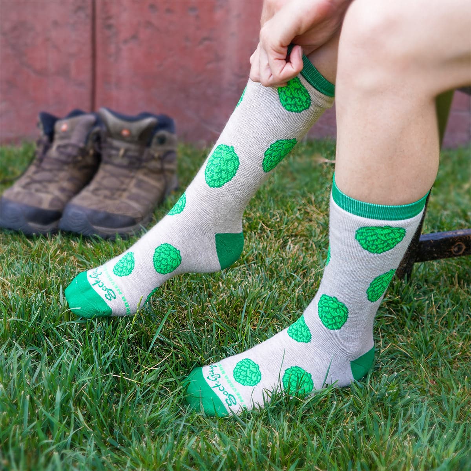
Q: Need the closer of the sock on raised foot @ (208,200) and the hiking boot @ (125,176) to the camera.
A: sock on raised foot
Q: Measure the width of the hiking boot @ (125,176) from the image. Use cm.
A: 11.7
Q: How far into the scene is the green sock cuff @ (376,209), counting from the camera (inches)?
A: 27.8
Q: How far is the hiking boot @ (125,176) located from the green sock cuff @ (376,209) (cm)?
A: 59.3
